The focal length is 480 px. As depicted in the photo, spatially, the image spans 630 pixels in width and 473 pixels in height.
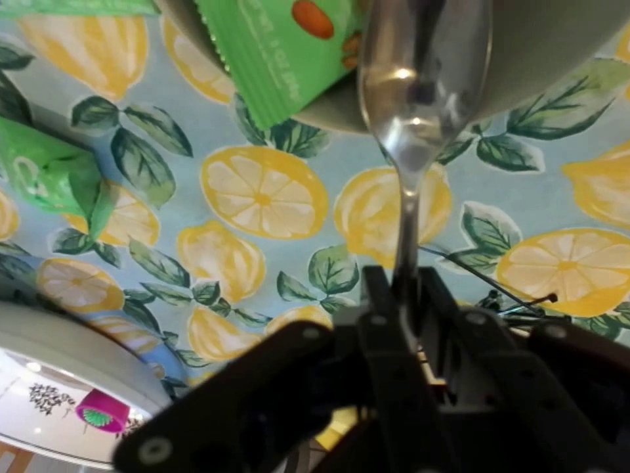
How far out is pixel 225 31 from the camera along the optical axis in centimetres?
14.8

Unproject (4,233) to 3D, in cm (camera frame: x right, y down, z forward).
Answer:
(-24.5, -0.2, 38.0)

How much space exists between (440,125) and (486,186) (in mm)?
120

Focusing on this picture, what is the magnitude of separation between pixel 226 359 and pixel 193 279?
4.49 inches

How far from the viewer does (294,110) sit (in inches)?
6.45

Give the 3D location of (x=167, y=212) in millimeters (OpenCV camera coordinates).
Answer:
(-100, -16, 324)

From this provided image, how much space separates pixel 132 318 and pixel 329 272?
214 mm

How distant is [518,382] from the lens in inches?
3.66

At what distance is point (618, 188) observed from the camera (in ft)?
0.78

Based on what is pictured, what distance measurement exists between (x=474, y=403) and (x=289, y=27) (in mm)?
118

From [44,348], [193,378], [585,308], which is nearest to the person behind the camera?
[585,308]

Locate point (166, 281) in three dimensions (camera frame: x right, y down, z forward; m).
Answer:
(-0.120, 0.036, 0.390)

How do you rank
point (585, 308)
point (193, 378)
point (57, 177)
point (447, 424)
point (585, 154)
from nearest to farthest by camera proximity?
point (447, 424), point (585, 154), point (57, 177), point (585, 308), point (193, 378)

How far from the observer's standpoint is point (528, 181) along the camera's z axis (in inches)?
9.75

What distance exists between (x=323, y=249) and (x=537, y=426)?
24.4cm

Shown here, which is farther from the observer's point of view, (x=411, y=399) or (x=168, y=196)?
(x=168, y=196)

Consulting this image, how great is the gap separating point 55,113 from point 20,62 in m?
0.03

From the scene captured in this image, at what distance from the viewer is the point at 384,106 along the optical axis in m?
0.15

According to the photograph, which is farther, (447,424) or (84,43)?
(84,43)

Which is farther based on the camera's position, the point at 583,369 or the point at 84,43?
the point at 84,43

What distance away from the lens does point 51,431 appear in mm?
603

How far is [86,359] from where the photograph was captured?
40.3 cm

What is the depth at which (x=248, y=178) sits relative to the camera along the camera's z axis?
0.29 meters
